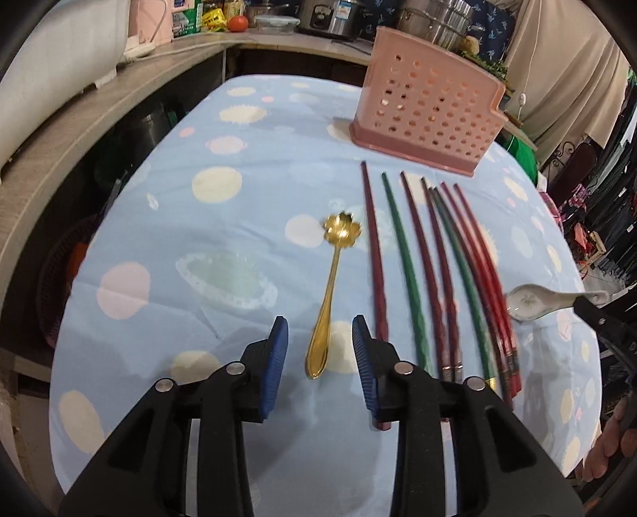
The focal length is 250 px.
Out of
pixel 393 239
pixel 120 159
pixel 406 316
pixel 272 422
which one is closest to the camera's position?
pixel 272 422

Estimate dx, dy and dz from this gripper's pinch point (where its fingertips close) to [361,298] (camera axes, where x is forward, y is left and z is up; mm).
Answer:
(30, -28, 7)

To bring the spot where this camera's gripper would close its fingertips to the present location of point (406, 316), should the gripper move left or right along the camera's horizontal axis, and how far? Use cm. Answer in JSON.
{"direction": "right", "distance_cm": 6.1}

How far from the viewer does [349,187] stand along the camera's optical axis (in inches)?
8.50

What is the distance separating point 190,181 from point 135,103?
0.455 ft

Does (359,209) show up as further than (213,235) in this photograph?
Yes

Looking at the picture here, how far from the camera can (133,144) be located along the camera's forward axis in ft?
1.158

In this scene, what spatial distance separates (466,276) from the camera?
184 mm

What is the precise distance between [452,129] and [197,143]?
286 mm

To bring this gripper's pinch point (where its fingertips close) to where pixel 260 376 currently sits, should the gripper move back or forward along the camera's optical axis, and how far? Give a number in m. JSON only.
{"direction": "back", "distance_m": 0.060}

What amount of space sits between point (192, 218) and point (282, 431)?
159 mm

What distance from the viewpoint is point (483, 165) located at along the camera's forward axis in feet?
1.053

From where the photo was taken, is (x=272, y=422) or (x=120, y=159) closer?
(x=272, y=422)

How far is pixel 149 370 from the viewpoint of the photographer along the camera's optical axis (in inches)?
4.25

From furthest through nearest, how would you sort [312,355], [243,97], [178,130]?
[243,97] → [178,130] → [312,355]

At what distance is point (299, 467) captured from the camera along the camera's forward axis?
9.8cm

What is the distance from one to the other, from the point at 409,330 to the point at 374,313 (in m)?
0.028

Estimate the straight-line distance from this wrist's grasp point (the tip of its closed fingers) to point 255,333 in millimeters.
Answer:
39

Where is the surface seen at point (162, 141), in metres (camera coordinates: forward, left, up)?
(0.217, 0.182, 0.134)

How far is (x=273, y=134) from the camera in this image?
24.5 centimetres

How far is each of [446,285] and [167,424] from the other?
19.5cm

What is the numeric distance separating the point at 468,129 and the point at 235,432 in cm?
32.9

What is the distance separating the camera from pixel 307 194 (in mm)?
201

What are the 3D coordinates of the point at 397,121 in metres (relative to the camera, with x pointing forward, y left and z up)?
(0.229, -0.086, 0.149)

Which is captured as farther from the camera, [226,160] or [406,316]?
[226,160]

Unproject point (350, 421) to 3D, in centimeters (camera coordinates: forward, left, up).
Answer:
(11.7, -1.8, -9.4)

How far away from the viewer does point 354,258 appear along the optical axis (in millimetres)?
176
